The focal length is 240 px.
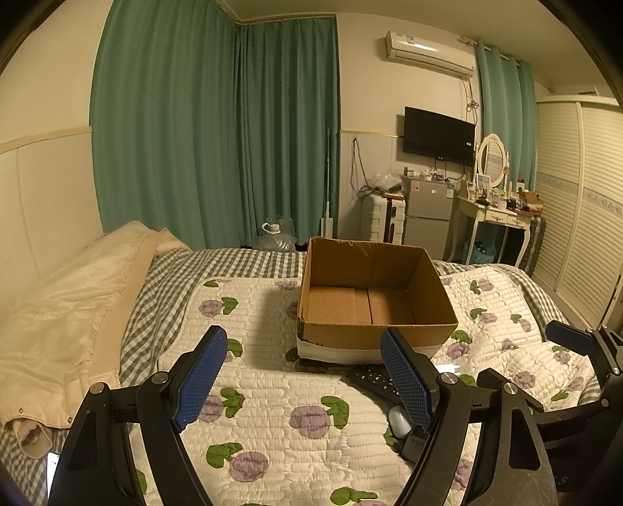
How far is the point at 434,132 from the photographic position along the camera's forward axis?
5.354 ft

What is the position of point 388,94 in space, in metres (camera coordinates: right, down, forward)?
(0.763, -1.526, 1.620)

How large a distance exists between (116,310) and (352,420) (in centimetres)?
47.5

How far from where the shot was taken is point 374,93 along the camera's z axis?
5.389 feet

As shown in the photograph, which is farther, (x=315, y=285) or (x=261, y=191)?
(x=261, y=191)

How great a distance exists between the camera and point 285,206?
2232 mm

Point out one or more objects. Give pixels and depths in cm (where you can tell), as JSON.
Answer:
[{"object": "remote", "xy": [370, 380], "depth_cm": 28.2}, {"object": "louvred wardrobe", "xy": [584, 202]}, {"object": "cream duvet", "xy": [58, 311]}, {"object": "bed stand green curtains", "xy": [214, 136], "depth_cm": 151.0}]

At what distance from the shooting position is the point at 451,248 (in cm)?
202.4

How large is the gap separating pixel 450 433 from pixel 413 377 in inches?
1.21

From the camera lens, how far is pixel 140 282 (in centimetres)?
47.7

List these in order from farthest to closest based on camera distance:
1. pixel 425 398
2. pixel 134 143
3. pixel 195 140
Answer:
pixel 195 140 > pixel 134 143 > pixel 425 398

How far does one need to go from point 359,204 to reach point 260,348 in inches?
77.63

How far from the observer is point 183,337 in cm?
35.6

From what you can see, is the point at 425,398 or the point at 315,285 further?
the point at 315,285

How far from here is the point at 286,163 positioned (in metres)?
2.059

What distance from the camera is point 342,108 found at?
1.764m

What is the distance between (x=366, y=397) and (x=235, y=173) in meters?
2.149

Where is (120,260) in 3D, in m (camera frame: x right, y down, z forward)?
(-0.459, -0.016, 0.479)
